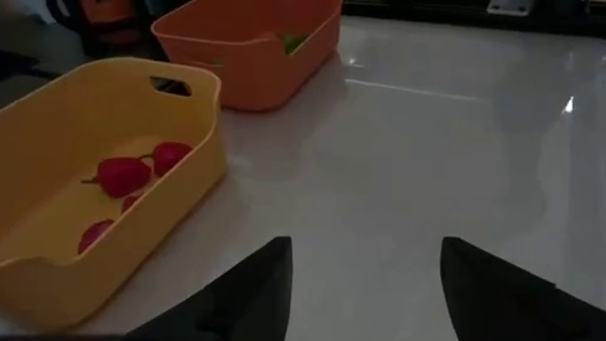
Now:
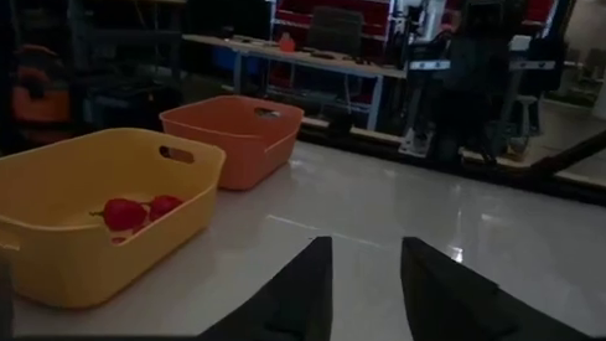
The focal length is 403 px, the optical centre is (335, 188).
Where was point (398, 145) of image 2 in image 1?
[487, 1]
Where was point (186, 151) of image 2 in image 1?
[179, 81]
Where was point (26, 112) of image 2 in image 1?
[97, 15]
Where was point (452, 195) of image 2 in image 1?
[571, 71]
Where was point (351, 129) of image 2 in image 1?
out of view
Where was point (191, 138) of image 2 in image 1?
[192, 53]
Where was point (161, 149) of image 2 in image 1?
[152, 80]
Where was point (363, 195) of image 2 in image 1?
[436, 91]
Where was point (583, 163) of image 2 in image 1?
out of view
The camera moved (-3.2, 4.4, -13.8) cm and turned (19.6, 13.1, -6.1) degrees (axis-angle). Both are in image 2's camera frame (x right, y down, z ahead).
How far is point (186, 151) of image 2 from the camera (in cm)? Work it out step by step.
Same point in image 1: (179, 81)
Lens distortion: small
With the camera's turn undone = (179, 81) rotated by (-19.6, -13.1, 6.1) degrees = (76, 195)
Disparity in x = 76 - 186 = -110 px
Pixels from centre = 76 - 335 = -259 px
Depth = (focal length * move right - pixels from centre * move ahead) / disparity = (403 * (-3.2) - (-259) * (-13.8)) / (-110) = (-1289.6 - 3574.2) / (-110) = -4863.8 / (-110) = 44.2 cm
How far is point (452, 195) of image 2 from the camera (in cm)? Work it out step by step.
Same point in image 1: (571, 71)
Lens distortion: small
With the camera's turn undone = (571, 71) rotated by (-19.6, -13.1, 6.1) degrees = (458, 234)
Disparity in y = 234 - 195 = 39 px
Pixels from centre = 234 - 188 = 46 px
Depth = (focal length * move down - pixels from centre * move ahead) / disparity = (403 * 4.4 - 46 * (-13.8)) / 39 = (1773.2 - (-634.8)) / 39 = 2408 / 39 = 61.7 cm
